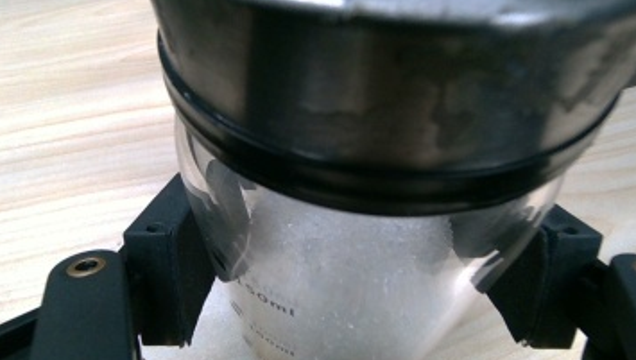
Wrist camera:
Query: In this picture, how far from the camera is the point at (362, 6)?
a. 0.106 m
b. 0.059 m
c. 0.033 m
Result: c
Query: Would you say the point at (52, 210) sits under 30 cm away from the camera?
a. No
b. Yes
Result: b
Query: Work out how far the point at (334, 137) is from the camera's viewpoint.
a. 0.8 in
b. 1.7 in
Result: b
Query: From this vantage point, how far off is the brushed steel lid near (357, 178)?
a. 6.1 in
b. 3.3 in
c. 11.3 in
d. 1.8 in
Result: d
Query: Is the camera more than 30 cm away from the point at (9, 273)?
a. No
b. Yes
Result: a
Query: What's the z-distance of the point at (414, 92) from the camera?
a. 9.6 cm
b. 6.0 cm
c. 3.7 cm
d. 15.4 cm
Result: c
